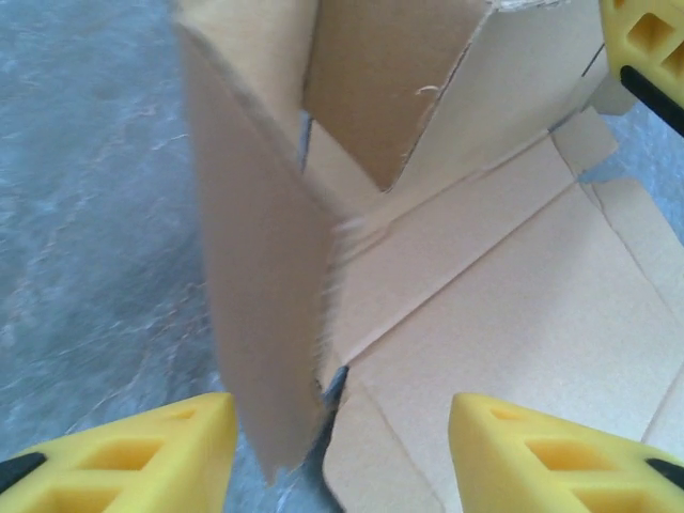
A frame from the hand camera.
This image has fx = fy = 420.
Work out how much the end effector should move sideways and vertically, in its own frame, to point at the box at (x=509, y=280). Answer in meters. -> 0.112 meters to the right / 0.064 meters down
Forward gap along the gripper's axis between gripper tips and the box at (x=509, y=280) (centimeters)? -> around 17.9 centimeters
